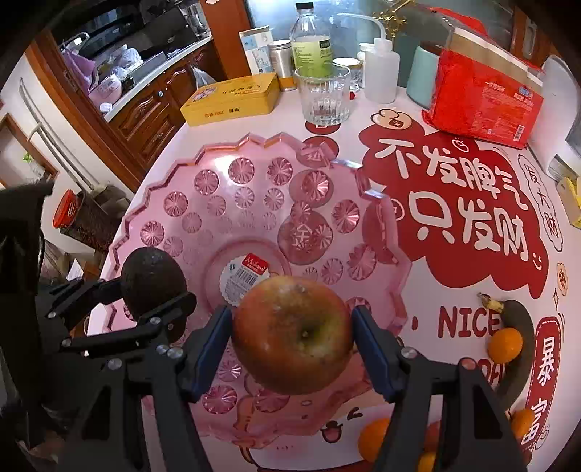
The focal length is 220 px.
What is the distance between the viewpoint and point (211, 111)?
1.109 feet

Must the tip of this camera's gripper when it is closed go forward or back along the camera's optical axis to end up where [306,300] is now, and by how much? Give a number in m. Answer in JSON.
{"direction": "back", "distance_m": 0.030}

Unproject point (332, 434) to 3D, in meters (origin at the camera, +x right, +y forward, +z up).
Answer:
(0.037, 0.148, -0.168)

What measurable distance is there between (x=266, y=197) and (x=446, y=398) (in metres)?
0.23

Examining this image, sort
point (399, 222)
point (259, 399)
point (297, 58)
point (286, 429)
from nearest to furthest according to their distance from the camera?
point (286, 429)
point (259, 399)
point (399, 222)
point (297, 58)

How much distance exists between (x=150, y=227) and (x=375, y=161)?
0.29 meters

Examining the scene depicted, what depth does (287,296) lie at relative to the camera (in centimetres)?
9.9

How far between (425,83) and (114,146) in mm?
1156

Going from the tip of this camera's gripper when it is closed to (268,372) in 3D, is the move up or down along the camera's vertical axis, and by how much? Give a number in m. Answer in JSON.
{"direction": "down", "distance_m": 0.018}

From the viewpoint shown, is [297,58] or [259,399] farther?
[297,58]

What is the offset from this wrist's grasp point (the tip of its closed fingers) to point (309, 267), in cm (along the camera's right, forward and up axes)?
(1.7, 8.0, 2.0)

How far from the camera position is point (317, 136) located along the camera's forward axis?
296mm

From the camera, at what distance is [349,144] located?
28.1 centimetres

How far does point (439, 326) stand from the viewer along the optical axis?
17.2 centimetres

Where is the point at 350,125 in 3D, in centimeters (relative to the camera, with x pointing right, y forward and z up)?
(9.3, 29.9, 19.4)

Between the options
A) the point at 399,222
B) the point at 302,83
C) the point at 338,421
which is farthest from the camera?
the point at 302,83

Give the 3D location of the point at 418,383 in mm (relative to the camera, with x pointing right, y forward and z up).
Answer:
(42, 55, -44)

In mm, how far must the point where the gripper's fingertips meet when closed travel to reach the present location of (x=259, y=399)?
76

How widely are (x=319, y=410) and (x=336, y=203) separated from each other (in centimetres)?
16.4

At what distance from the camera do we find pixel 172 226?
225 millimetres

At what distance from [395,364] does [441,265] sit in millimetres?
178

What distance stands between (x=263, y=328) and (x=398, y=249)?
0.342 feet

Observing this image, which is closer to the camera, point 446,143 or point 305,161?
point 305,161

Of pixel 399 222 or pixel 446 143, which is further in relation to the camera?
pixel 446 143

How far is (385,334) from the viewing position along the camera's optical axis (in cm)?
8.4

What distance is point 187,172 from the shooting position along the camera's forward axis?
0.22m

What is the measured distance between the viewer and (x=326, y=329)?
96 millimetres
